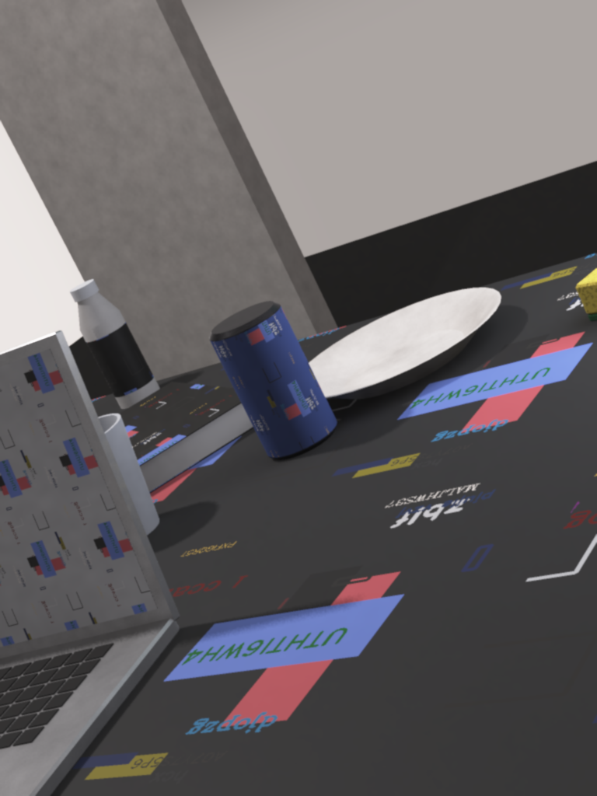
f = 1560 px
- Next, the distance between the spot at pixel (81, 340) and the plate at pixel (403, 344). Round it. Answer in a sentence.
- From the spot at pixel (81, 340) to the plate at pixel (403, 344) it is 6.3 m.
- Where along the depth axis is the bottle at pixel (113, 346), counting from the camera? Round it. Answer in a sentence.
- The distance between the lens and the bottle at pixel (113, 346) is 1.7 m.
- Identify the one closer to the camera: the plate at pixel (403, 344) or the spot at pixel (17, 598). Answer in a sentence.
- Comparing the plate at pixel (403, 344) with the spot at pixel (17, 598), the nearer to the camera is the spot at pixel (17, 598).
- Which has the larger depth value, the spot at pixel (148, 351) or the spot at pixel (81, 724)? Answer in a sentence.
- Between the spot at pixel (148, 351) and the spot at pixel (81, 724), the greater distance from the camera belongs to the spot at pixel (148, 351).
- The spot at pixel (487, 592) or the can at pixel (274, 380), farther from camera? Answer in a sentence.
- Out of the spot at pixel (487, 592) and the can at pixel (274, 380), the one further from the camera is the can at pixel (274, 380).
- The spot at pixel (215, 361) — depth? Round it. Answer in a sentence.
- The spot at pixel (215, 361) has a depth from the camera of 4.7 m.
- Is the spot at pixel (228, 616) more distant from the camera than 0.5 m?
- yep
